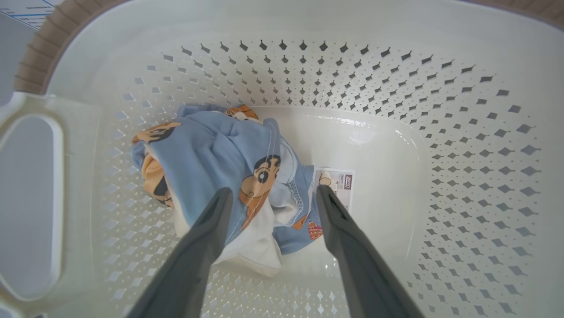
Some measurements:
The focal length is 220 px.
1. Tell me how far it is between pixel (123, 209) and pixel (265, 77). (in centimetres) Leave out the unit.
14.1
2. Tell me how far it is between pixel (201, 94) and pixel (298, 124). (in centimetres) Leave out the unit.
9.5
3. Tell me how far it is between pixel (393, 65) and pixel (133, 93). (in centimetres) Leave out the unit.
16.5
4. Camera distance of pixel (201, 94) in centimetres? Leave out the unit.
17.7
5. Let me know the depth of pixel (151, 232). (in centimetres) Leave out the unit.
17.9
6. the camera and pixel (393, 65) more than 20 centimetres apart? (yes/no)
No.
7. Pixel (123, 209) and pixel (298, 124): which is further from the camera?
pixel (298, 124)
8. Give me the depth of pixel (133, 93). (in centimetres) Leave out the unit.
14.3
